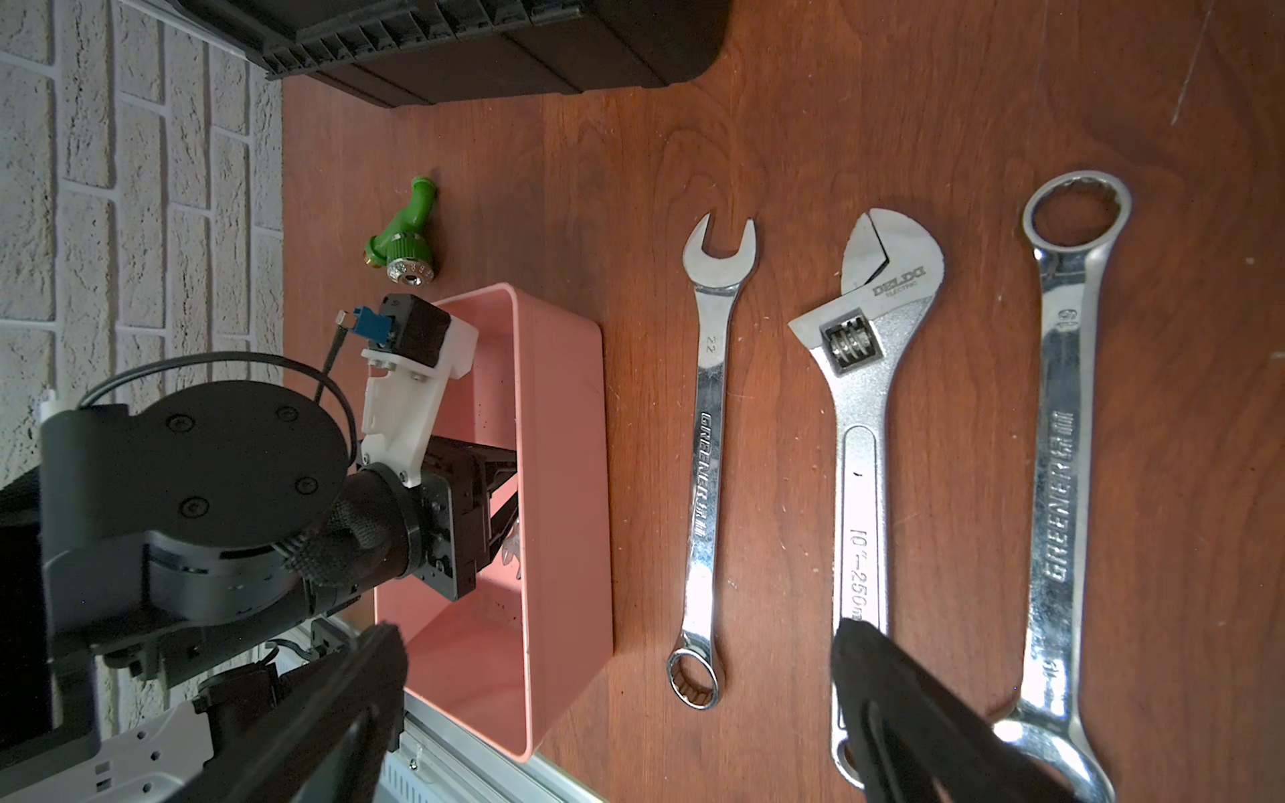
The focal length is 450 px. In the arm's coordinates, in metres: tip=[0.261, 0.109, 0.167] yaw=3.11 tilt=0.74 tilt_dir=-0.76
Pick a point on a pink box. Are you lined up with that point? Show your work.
Pink box: pixel (506, 650)
Going straight down, the gripper lands at: (809, 508)
Error right in the picture ≈ -0.201 m
Error up in the picture ≈ -0.117 m
Picture right, in the arm's axes = (cos(yaw), sin(yaw)) = (cos(3.11), sin(3.11)) = (-1.000, 0.032)
Picture up, in the arm's axes = (-sin(yaw), cos(yaw)) = (-0.032, -1.000)
Move = error right · picture right + error up · picture up = -0.201 · (-1.000, 0.032) + (-0.117) · (-0.032, -1.000) = (0.205, 0.111) m
Target = tip + move = (0.261, 0.109) + (0.205, 0.111) = (0.466, 0.220) m
Distance to move = √(0.205² + 0.111²) = 0.233 m
Lined up (within 0.02 m)? 0.233 ≥ 0.02, so no
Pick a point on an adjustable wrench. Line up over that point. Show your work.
Adjustable wrench: pixel (859, 330)
Going straight down, the gripper lands at: (809, 508)
Error right in the picture ≈ 0.024 m
Error up in the picture ≈ 0.080 m
Picture right, in the arm's axes = (cos(yaw), sin(yaw)) = (cos(3.11), sin(3.11)) = (-1.000, 0.032)
Picture up, in the arm's axes = (-sin(yaw), cos(yaw)) = (-0.032, -1.000)
Move = error right · picture right + error up · picture up = 0.024 · (-1.000, 0.032) + 0.080 · (-0.032, -1.000) = (-0.027, -0.079) m
Target = tip + move = (0.261, 0.109) + (-0.027, -0.079) = (0.234, 0.030) m
Distance to move = √((-0.027)² + (-0.079)²) = 0.083 m
Already lined up (within 0.02 m)? 0.083 ≥ 0.02, so no
